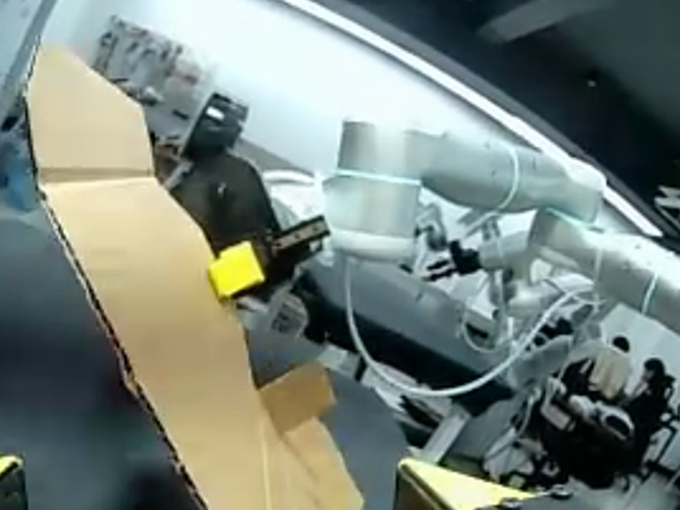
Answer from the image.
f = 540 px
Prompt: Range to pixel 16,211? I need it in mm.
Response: That's 3210 mm.

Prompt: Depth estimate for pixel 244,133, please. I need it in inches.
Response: The camera is 189.7 in from pixel 244,133.

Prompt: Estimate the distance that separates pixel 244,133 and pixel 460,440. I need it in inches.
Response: My estimate is 141.6 in.

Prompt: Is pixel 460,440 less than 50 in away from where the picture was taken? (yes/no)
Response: No

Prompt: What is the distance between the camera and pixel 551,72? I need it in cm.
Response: I'd say 485.9 cm.

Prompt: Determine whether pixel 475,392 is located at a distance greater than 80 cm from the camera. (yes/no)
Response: Yes

